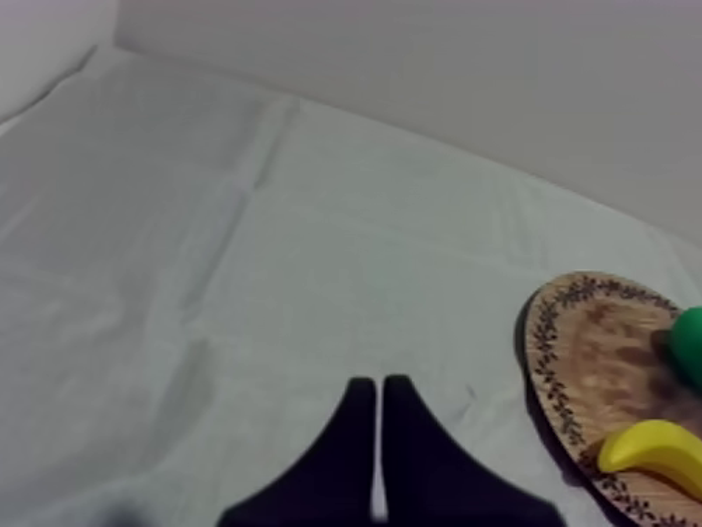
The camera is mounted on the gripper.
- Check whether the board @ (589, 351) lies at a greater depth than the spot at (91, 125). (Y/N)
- N
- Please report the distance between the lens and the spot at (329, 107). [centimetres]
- 67.5cm
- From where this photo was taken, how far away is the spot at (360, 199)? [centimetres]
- 53.7cm
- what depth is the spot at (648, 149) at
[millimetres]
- 644mm
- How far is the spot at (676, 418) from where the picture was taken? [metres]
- 0.395m
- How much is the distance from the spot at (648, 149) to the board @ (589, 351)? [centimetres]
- 36.4cm
